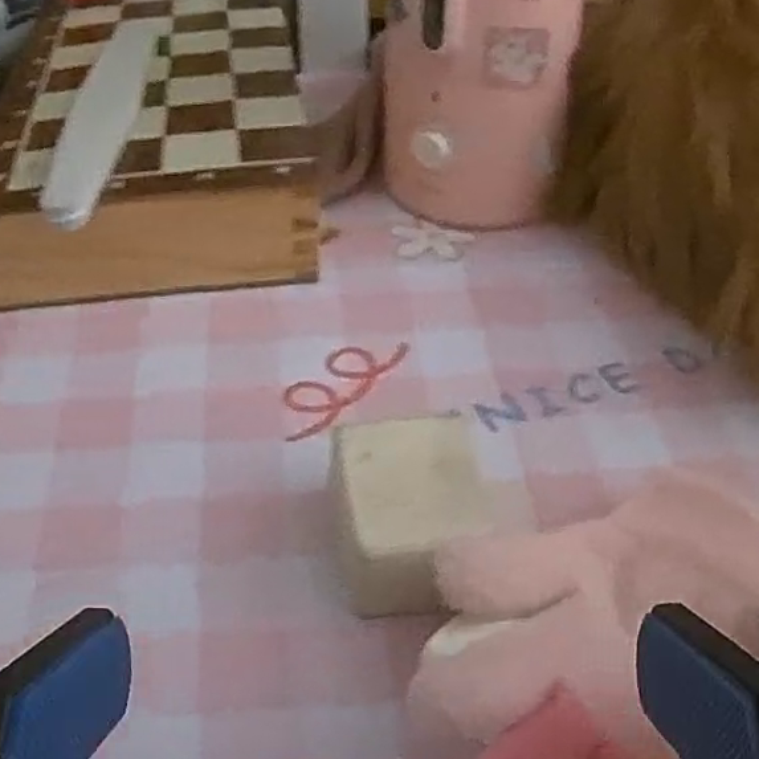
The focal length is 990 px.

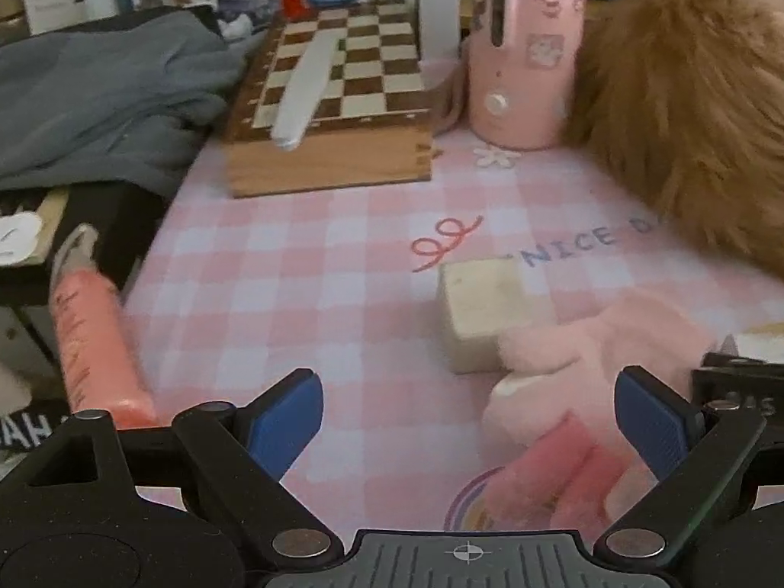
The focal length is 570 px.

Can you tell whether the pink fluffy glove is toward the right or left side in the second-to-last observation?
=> right
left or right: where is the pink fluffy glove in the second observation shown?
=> right
